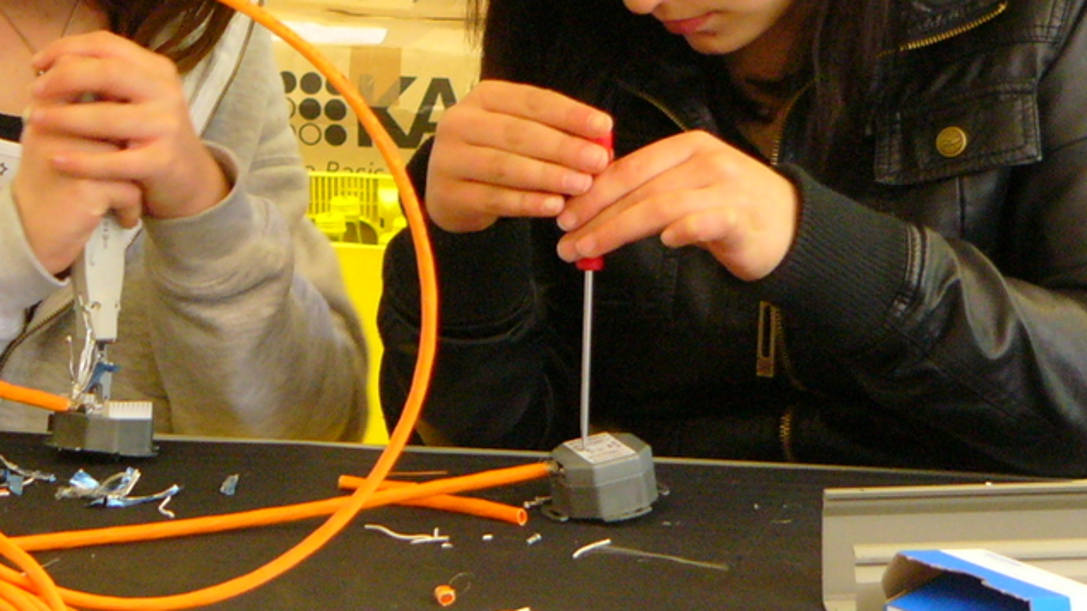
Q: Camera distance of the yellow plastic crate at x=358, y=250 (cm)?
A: 235.1 cm.
